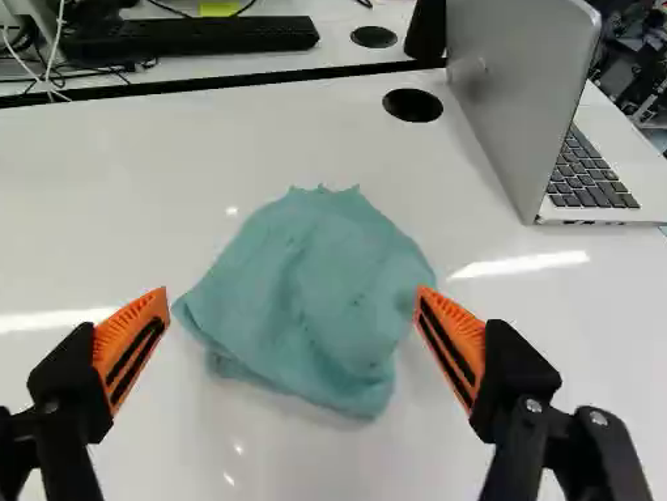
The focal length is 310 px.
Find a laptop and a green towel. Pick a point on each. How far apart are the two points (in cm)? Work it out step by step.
Laptop: at (568, 165), depth ≈ 37.1 cm
Green towel: at (300, 311), depth ≈ 24.8 cm
Offset across the image ≈ 35.6 cm
Depth offset = 37.1 - 24.8 = 12.3 cm
Straight-line distance = sqrt(offset across the image^2 + depth offset^2) = sqrt(35.6^2 + 12.3^2) = 37.7 cm
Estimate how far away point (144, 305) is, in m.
0.155
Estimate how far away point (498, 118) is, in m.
0.339
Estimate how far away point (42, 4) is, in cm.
46.6
